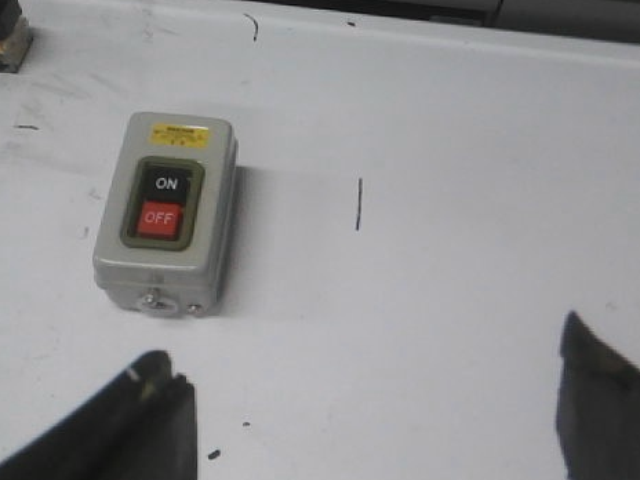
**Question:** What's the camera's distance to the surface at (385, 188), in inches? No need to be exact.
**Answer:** approx. 16 inches

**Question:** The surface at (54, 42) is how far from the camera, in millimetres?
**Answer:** approx. 457 millimetres

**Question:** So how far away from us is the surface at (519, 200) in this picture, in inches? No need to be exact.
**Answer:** approx. 17 inches

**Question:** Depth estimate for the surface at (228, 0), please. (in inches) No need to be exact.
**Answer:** approx. 19 inches

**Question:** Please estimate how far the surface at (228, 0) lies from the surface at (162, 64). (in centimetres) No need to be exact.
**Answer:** approx. 7 centimetres

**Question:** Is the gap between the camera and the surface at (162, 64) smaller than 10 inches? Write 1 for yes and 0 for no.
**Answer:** 0

